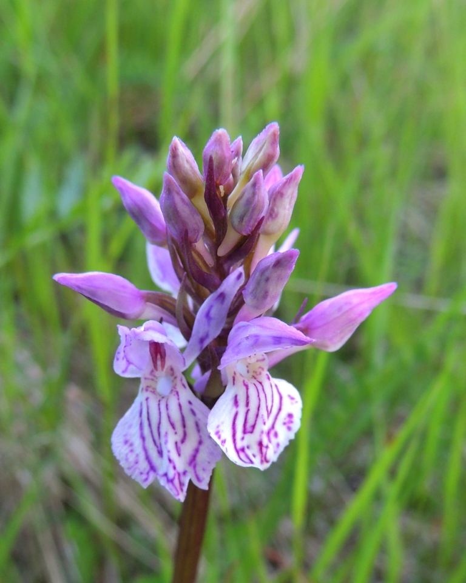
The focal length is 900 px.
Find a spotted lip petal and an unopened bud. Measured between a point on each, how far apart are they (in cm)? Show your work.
Spotted lip petal: pixel (161, 416), depth ≈ 9.1 cm
Unopened bud: pixel (179, 212), depth ≈ 9.0 cm
Offset in the image plane ≈ 2.1 cm
Depth offset = 9.1 − 9.0 = 0.1 cm
Straight-line distance = √(offset in the image plane² + depth offset²) = √(2.1² + 0.1²) = 2.1 cm
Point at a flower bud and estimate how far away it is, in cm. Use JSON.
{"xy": [341, 315], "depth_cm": 9.5}
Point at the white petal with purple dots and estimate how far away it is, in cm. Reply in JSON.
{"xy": [254, 413], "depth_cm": 9.0}
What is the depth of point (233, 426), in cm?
8.8
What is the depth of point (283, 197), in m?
0.094
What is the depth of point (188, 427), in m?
0.091
